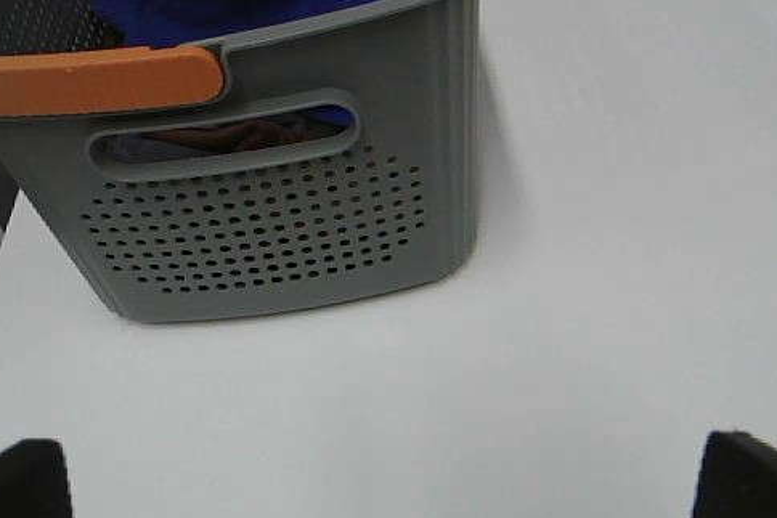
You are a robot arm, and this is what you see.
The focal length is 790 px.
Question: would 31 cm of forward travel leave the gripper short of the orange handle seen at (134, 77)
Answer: No.

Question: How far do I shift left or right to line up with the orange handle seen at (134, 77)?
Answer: Left 9.4 cm.

